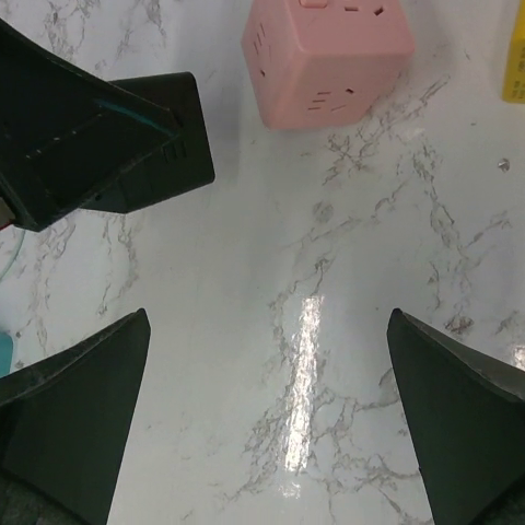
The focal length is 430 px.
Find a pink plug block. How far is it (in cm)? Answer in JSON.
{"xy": [322, 57], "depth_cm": 17.8}
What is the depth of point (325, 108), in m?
0.22
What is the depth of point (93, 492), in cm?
10.4
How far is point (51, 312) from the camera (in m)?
0.34
